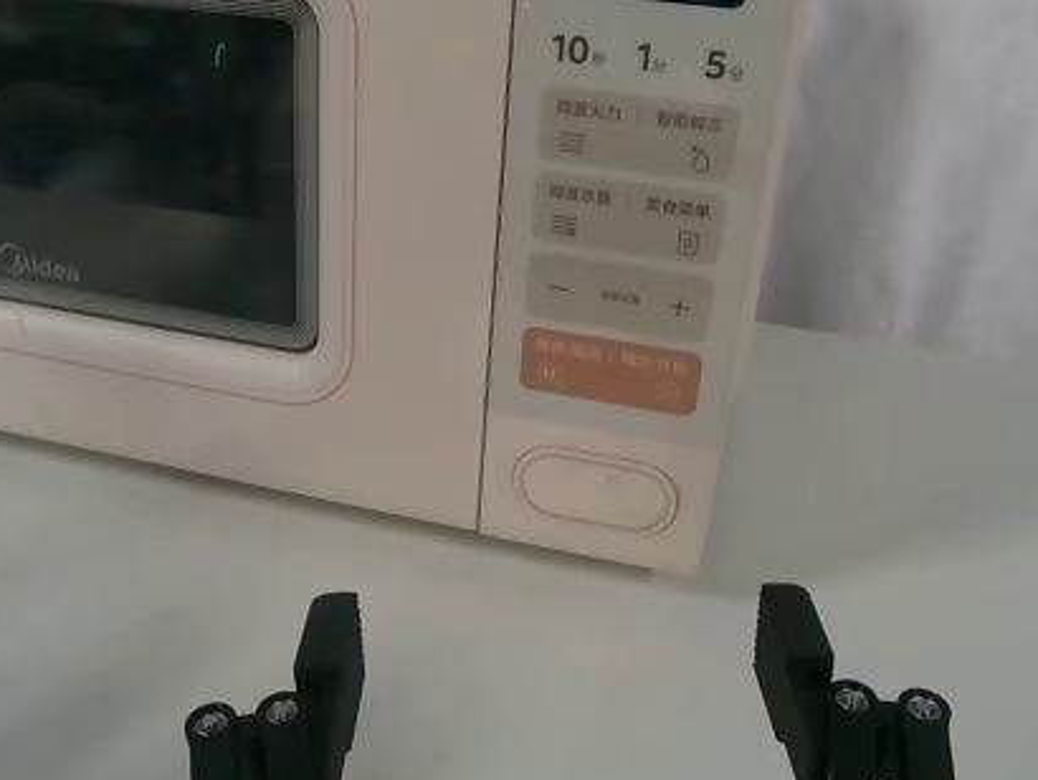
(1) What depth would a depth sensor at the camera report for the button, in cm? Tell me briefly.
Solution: It's roughly 34.5cm from the lens.
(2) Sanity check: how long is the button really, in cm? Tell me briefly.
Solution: I'd put the button at 5.8cm.
